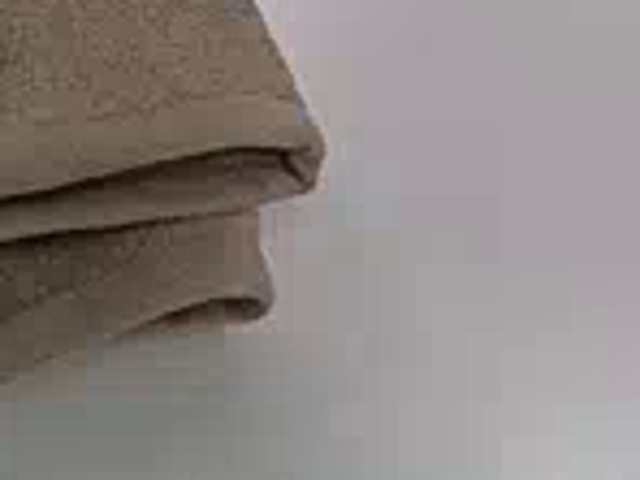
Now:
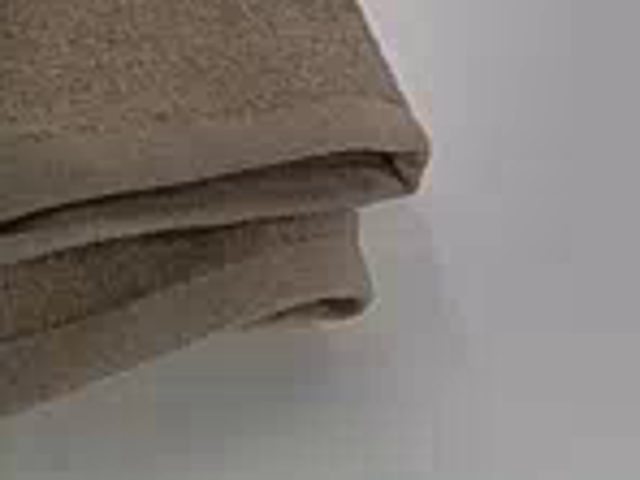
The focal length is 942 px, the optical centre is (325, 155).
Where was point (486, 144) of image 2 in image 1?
out of view
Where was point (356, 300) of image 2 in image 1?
moved
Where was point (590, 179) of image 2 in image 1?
out of view
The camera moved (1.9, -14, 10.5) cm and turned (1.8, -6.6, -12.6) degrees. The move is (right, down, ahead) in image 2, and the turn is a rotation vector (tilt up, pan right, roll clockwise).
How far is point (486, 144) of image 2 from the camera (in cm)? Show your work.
In image 1: out of view, so can't triangulate
Depth by eye ≈ 32.4 cm
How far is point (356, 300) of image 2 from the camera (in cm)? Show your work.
In image 1: it moved, so can't triangulate
Depth by eye ≈ 25.6 cm
